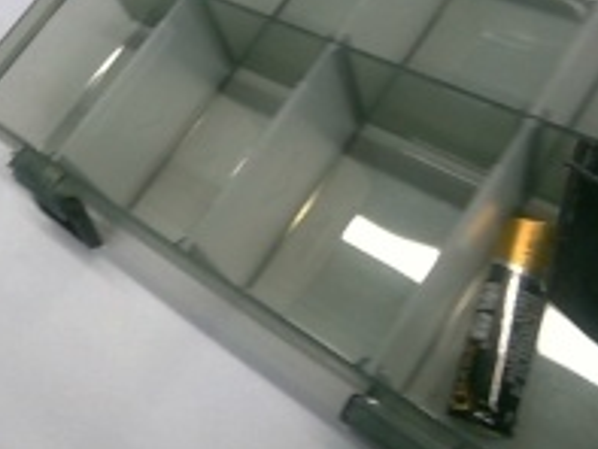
| lens-to-spot at (560, 25) distance | 198 mm |
| depth to the spot at (462, 56) | 201 mm |
| the spot at (405, 144) depth value | 192 mm |
